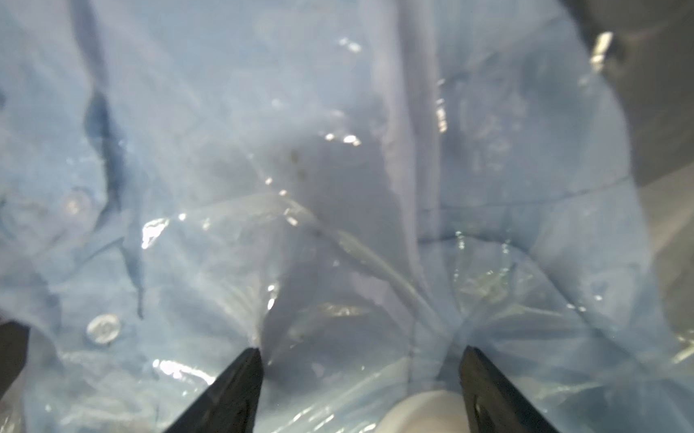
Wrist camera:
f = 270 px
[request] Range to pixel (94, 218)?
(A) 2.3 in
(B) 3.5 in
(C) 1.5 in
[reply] B
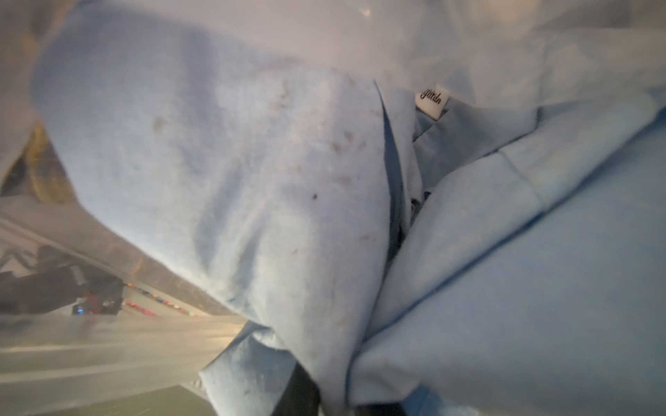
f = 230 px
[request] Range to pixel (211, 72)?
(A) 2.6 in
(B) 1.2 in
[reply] A
